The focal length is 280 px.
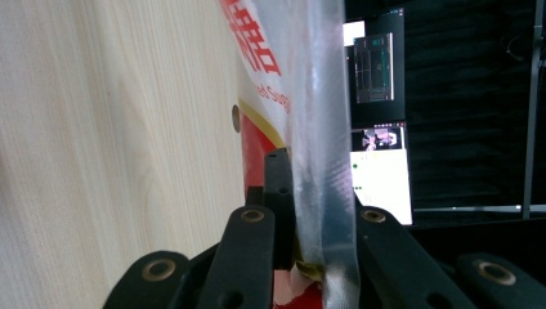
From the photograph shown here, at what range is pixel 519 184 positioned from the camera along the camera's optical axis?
6.001 feet

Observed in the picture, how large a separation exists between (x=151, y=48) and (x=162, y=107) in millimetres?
56

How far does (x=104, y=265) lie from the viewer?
7.57 inches

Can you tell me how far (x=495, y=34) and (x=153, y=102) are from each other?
7.072 feet

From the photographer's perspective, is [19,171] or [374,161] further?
[374,161]

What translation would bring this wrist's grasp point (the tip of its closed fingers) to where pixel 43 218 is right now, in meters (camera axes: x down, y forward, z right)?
(0.029, 0.042, -0.136)

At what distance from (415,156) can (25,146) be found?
2107 millimetres

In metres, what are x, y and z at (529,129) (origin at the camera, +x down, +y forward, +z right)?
(-0.156, 1.749, 1.619)

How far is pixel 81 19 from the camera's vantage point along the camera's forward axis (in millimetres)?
188

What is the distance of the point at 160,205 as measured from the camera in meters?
0.259

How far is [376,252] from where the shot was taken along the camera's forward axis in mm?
59

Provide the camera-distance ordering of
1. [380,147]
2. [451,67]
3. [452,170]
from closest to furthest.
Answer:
1. [380,147]
2. [451,67]
3. [452,170]

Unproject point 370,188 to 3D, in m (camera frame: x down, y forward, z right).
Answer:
(0.210, 1.698, 0.593)

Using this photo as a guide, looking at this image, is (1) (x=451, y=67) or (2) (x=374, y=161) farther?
(1) (x=451, y=67)

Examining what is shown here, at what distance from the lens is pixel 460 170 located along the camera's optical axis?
188.6 cm

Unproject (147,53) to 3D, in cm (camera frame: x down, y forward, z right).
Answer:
(-9.2, 25.5, -11.5)

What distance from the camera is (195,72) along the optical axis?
0.345 m

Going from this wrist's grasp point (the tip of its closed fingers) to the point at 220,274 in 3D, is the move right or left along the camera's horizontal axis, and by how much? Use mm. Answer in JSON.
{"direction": "left", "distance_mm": 19}

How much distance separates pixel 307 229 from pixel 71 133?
173 mm

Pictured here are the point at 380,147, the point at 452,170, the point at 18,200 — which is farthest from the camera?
the point at 452,170

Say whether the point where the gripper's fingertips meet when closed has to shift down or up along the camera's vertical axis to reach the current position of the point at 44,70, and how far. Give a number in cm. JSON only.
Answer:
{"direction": "up", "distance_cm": 5.5}

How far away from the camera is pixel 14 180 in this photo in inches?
5.59

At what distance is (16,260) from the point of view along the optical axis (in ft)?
0.460

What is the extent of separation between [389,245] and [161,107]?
0.844ft

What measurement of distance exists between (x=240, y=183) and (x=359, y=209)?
417mm

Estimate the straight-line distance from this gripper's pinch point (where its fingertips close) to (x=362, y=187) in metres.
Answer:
1.695
